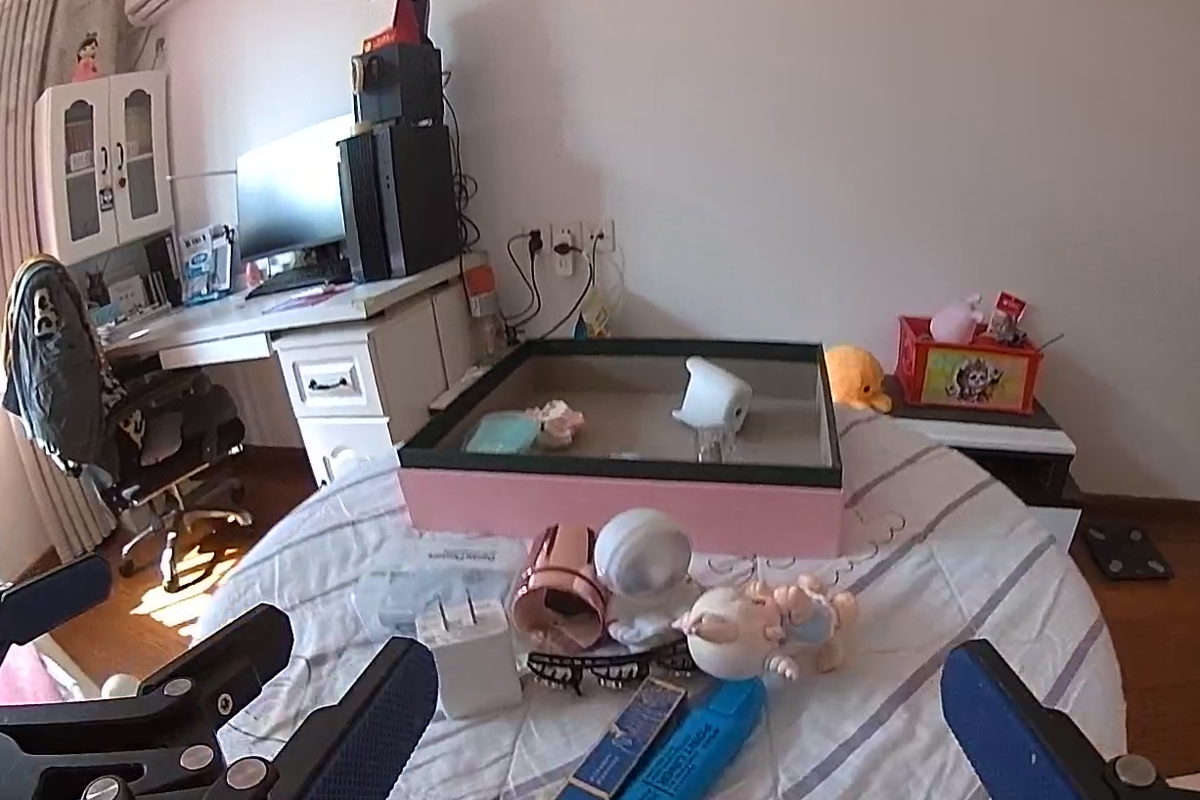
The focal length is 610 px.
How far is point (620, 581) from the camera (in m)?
0.272
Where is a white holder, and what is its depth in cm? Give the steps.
Pixel: (715, 398)
Endpoints: (687, 390), (749, 406)
Apparent size = sqrt((749 - 687)**2 + (406 - 390)**2) = 64 px
Real size ~ 5.1 cm
Depth = focal length * real size / apparent size = 610 * 5.1 / 64 = 48.6 cm
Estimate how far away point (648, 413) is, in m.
0.526
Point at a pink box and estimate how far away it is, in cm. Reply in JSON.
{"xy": [775, 499], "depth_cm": 33.5}
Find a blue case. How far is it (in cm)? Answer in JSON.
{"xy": [715, 729], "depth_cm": 23.0}
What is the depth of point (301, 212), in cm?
136.8
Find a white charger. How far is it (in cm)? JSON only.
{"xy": [465, 636], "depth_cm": 23.3}
